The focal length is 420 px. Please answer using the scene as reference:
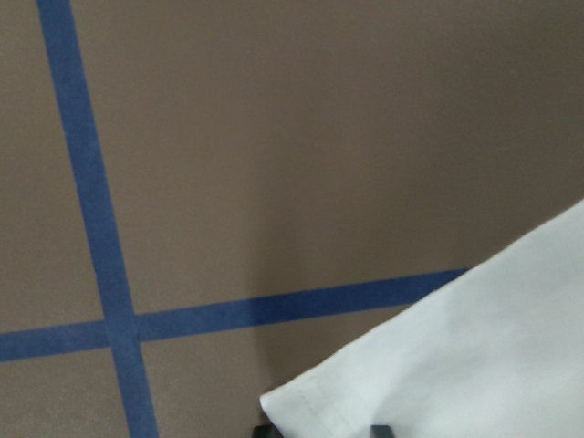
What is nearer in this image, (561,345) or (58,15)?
(58,15)

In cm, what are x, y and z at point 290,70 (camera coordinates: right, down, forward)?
(-0.1, -4.8, 13.4)

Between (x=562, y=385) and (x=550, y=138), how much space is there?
0.089 m

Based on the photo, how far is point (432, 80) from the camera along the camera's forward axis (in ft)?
0.448

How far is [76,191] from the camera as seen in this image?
0.137 meters

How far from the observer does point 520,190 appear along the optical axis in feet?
0.470

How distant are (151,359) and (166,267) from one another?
34 millimetres

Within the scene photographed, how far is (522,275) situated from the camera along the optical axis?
0.147m

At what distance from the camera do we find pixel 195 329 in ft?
0.481

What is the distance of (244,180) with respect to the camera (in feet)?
0.457

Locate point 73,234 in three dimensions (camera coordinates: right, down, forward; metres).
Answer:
(-0.072, 0.004, 0.140)

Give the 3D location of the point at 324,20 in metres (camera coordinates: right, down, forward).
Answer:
(0.010, -0.063, 0.132)

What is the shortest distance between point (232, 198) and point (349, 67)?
0.056 meters

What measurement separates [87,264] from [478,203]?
13.3 cm

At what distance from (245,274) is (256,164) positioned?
0.037 metres

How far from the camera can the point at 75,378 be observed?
14.7cm

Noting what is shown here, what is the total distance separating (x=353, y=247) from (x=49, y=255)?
0.332 feet

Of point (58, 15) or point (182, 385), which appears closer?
point (58, 15)

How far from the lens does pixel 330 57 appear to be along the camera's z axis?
5.28 inches

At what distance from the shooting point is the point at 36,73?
0.131 meters
